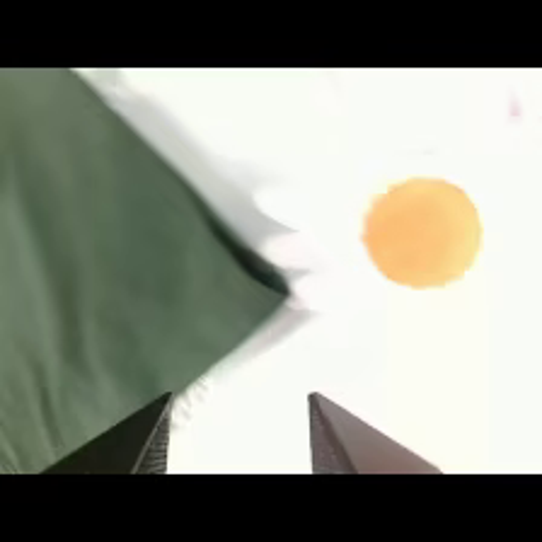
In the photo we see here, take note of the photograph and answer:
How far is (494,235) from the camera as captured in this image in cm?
17.2

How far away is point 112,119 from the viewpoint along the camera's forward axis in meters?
0.23

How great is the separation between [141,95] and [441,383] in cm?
16.1

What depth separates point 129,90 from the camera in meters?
0.22

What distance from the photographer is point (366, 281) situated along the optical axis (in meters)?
0.20

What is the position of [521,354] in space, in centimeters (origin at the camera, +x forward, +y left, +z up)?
(18.5, -9.5, -1.8)

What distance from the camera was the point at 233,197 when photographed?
0.716ft

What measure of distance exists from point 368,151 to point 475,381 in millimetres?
90

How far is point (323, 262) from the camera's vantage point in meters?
0.21

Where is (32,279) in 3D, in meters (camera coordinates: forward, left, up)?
(0.323, 0.118, 0.013)

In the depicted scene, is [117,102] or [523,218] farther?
[117,102]

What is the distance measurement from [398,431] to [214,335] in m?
0.09

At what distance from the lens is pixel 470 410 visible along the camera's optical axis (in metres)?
0.20

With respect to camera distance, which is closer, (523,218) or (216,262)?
(523,218)

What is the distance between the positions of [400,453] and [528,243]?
77 millimetres

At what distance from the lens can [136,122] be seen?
0.747 feet

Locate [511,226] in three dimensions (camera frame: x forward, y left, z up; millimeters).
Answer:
(168, -83, 23)

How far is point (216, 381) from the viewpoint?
0.28 metres

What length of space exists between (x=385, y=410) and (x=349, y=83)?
12.7 cm

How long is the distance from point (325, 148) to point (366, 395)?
10.2cm
